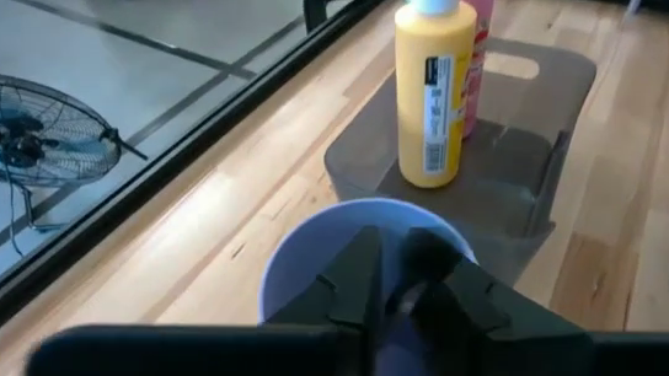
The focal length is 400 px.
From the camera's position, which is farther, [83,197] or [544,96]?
[83,197]

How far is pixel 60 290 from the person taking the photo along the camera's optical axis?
30.5 centimetres

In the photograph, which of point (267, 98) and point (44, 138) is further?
point (44, 138)

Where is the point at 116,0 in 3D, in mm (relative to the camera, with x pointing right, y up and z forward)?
(-1683, 1452, 3130)

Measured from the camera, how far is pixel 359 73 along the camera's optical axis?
1.499ft

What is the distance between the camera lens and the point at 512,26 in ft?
1.61

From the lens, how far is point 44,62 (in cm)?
254.5

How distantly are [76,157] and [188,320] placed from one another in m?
1.41

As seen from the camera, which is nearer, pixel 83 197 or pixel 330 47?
pixel 330 47

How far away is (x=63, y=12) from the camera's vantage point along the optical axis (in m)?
3.05

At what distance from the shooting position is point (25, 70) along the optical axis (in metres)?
2.49

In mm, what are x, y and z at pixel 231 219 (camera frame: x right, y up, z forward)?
(-84, -26, 332)

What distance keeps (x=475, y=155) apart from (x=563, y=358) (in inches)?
12.86

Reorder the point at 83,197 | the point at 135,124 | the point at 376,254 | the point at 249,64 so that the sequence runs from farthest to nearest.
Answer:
1. the point at 249,64
2. the point at 135,124
3. the point at 83,197
4. the point at 376,254

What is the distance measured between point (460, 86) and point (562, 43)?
296 mm

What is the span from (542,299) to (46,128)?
5.161 feet

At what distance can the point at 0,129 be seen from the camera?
4.313 ft

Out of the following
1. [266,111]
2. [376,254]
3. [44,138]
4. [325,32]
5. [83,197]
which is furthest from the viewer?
[83,197]

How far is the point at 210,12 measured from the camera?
9.275 feet

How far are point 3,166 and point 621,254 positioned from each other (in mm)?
1708

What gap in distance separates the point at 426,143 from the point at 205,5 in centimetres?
312.7

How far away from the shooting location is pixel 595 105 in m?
0.37

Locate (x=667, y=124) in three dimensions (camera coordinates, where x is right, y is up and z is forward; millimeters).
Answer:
(306, 58, 344)
